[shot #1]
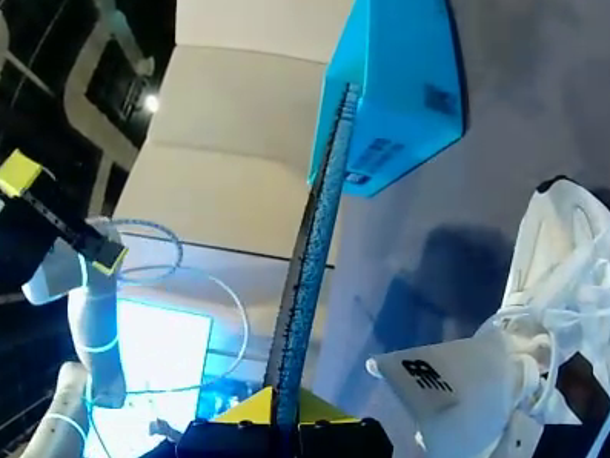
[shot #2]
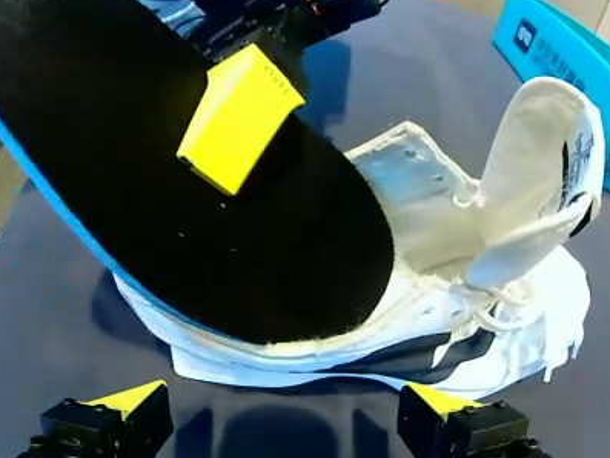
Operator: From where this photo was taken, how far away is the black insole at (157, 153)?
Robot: approximately 0.08 metres
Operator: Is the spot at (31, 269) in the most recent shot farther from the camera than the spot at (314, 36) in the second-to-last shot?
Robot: no
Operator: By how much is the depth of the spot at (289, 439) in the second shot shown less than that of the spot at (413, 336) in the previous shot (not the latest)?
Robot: 0.25 metres
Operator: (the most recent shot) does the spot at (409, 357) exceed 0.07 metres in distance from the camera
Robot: yes
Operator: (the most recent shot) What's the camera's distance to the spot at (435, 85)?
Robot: approximately 0.35 metres
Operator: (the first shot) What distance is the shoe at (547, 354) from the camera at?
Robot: approximately 0.12 metres
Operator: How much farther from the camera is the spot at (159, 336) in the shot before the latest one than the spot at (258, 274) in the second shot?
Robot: 1.58 metres
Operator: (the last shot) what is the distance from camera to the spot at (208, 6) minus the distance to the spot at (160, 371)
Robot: approximately -0.04 metres
